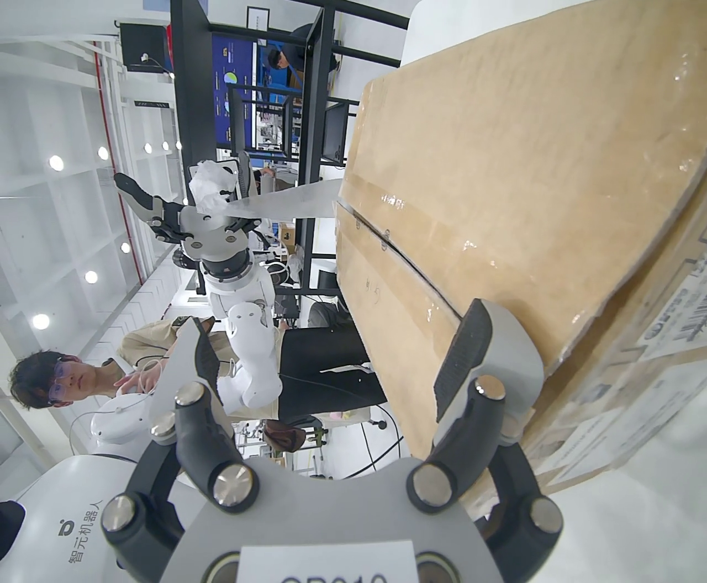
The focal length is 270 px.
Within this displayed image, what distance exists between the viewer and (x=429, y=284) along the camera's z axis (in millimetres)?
146

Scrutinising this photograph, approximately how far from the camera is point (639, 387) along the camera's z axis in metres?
0.108

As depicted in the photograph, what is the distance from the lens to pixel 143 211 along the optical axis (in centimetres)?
25.2

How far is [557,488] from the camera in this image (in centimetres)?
16.9

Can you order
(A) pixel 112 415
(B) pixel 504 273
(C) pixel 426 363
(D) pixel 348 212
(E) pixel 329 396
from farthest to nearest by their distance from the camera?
(E) pixel 329 396, (A) pixel 112 415, (D) pixel 348 212, (C) pixel 426 363, (B) pixel 504 273

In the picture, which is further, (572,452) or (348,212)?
(348,212)

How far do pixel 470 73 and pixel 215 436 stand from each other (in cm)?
17.2

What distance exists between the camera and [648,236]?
0.206 feet

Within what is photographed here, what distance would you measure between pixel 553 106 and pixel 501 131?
0.064 ft

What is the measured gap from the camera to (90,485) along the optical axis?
340 millimetres

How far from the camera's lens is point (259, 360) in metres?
0.497

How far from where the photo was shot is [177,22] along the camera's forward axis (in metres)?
0.522

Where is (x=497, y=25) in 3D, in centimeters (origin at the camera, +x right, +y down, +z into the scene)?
(17.2, -32.2, 29.1)

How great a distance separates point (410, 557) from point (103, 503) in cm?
50.6

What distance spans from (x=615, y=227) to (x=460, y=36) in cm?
46.3

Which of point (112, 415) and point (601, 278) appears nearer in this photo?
point (601, 278)

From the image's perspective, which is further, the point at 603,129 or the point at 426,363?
the point at 426,363

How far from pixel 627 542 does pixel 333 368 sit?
895 mm

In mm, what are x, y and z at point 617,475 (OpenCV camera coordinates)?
(208, 145, 195)

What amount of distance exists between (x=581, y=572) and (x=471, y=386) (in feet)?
1.010

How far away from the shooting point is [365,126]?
246 millimetres

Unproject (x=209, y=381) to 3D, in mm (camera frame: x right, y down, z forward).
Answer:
(-49, 30, 88)

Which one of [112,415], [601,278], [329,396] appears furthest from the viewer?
[329,396]
